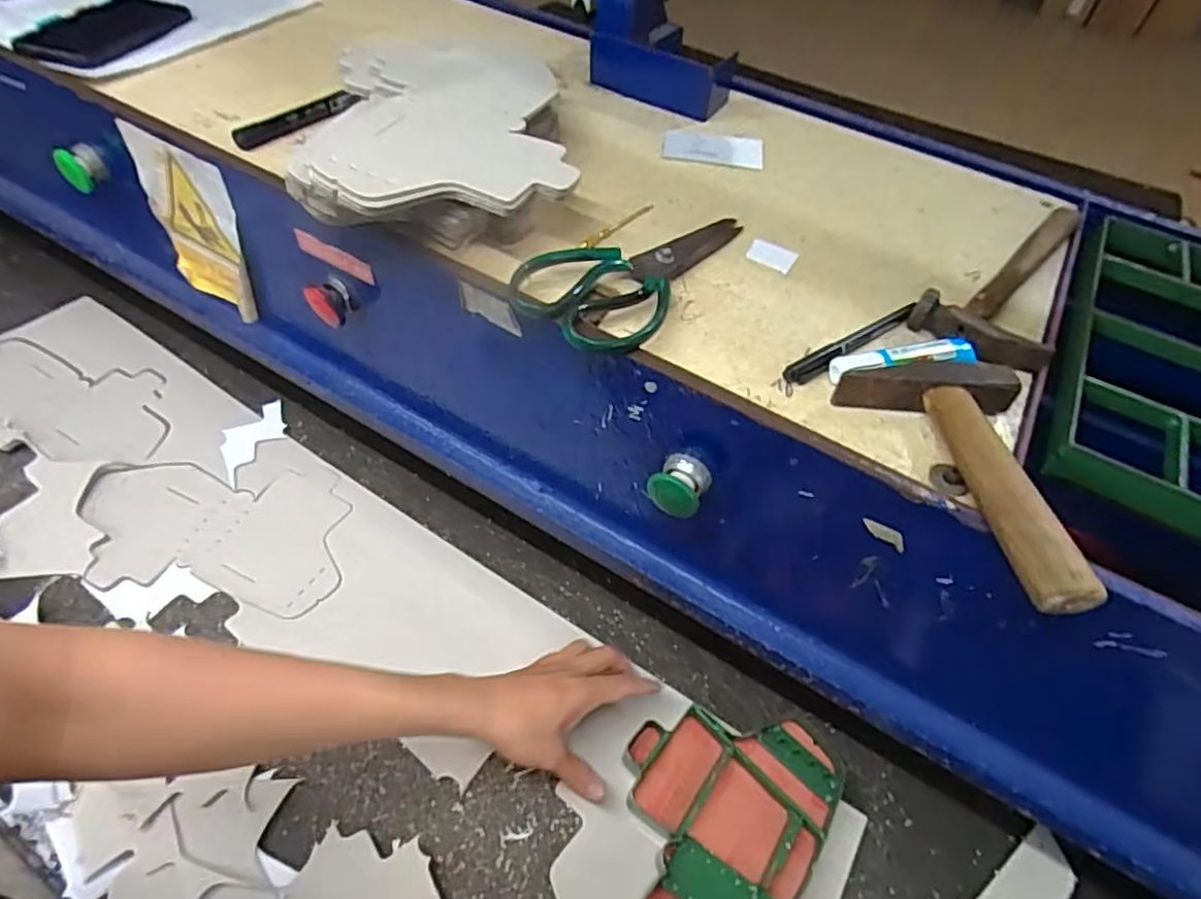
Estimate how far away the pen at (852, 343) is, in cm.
46.1
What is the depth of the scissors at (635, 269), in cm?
49.4
